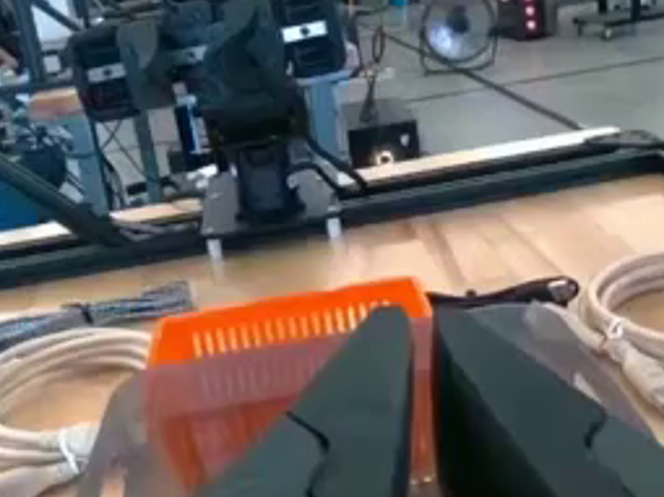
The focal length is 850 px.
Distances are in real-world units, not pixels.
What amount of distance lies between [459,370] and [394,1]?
16.294 ft

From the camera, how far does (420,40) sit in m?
4.80

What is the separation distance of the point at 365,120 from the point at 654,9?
314.6cm

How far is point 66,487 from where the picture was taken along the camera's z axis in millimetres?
448

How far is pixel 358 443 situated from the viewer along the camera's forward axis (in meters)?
0.07

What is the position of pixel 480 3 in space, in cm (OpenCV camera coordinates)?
(84.5, -139.3, 472.6)

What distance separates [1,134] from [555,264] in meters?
1.74

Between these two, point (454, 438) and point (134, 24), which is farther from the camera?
point (134, 24)

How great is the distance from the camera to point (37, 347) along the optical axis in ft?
1.86

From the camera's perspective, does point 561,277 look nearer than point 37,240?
Yes

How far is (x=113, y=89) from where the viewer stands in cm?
58.9

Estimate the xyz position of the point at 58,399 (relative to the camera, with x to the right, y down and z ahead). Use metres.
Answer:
(-0.174, 0.096, 0.547)

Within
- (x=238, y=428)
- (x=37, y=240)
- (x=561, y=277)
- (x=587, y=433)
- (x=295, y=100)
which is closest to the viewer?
(x=587, y=433)

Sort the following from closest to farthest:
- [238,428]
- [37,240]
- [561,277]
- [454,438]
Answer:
1. [454,438]
2. [238,428]
3. [561,277]
4. [37,240]

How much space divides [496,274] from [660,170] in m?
0.26

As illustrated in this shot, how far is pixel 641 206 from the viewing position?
0.71m

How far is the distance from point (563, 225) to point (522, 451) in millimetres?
651

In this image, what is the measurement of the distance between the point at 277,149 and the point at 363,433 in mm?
686

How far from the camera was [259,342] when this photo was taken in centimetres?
46.4

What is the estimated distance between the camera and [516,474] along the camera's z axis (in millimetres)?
72

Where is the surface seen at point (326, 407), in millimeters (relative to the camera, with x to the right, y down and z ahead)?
(0, 14, 77)

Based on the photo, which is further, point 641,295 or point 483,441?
point 641,295

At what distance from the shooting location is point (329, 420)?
0.07 meters
